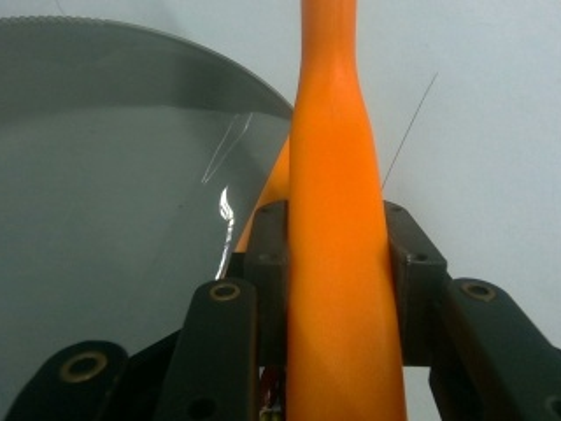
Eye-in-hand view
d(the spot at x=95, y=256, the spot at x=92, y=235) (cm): 1
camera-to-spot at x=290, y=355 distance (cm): 8
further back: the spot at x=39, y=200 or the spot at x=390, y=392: spot at x=39, y=200
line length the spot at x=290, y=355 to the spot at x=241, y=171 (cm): 10
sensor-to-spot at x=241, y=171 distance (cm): 17
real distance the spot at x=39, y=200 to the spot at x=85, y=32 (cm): 7
